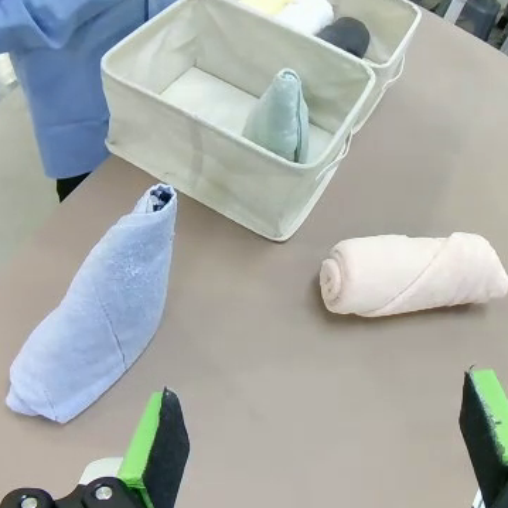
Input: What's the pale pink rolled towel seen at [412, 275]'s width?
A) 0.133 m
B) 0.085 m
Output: B
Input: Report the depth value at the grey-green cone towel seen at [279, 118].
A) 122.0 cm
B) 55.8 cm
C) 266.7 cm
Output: B
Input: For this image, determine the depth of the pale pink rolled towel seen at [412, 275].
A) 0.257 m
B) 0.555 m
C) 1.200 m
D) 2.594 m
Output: B
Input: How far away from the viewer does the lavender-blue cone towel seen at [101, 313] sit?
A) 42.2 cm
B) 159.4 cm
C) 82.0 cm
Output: A
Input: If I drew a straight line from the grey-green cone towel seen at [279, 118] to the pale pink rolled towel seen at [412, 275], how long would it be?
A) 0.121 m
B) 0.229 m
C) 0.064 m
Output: B
